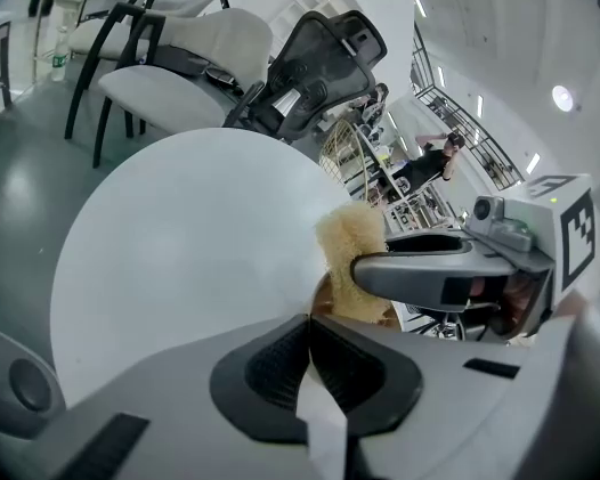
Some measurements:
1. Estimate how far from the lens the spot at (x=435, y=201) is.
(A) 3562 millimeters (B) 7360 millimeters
A
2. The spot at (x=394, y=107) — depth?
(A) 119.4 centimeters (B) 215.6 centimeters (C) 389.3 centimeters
C
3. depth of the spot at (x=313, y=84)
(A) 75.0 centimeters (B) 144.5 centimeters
A
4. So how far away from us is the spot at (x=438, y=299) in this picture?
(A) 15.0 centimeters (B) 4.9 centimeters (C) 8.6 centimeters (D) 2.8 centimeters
C
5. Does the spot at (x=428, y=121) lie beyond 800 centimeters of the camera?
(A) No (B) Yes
A
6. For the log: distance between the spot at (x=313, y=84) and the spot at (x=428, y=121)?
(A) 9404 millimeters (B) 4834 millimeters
B
